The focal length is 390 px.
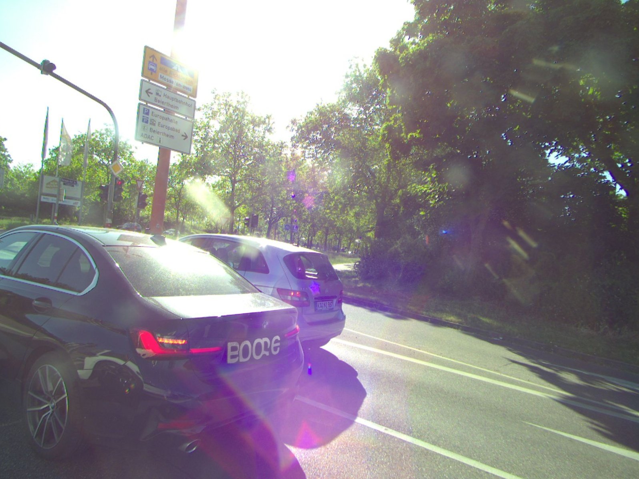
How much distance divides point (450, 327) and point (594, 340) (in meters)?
3.49

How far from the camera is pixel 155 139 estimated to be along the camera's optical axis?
41.4ft

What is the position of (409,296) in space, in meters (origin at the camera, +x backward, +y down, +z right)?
(-14.76, 2.04, 3.33)

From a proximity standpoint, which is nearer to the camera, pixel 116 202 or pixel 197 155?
pixel 116 202

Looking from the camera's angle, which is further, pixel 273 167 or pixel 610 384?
pixel 273 167

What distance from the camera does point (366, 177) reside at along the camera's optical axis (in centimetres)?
3384

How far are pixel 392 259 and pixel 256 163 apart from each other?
19036 mm

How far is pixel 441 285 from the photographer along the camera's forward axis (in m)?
14.6

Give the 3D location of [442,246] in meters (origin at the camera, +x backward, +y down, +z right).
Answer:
(-17.53, 0.29, 5.34)

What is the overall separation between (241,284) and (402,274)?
1324 centimetres

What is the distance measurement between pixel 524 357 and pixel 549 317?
4.47m

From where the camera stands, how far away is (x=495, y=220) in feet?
53.8

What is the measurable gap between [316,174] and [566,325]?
2100cm

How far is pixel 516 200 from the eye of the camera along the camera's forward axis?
12.1 meters

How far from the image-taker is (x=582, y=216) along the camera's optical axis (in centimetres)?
1541

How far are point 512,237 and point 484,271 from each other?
3.36 m

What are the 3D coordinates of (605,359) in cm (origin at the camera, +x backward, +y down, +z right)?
(-875, 247, 609)

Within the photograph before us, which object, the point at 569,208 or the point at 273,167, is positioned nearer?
the point at 569,208

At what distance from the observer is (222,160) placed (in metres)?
33.0

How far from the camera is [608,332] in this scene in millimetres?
10905

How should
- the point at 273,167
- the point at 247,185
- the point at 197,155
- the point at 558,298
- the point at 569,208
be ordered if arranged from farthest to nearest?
the point at 247,185
the point at 197,155
the point at 273,167
the point at 569,208
the point at 558,298

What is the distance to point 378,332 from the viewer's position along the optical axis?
343 inches

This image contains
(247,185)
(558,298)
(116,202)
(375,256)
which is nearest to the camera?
(558,298)
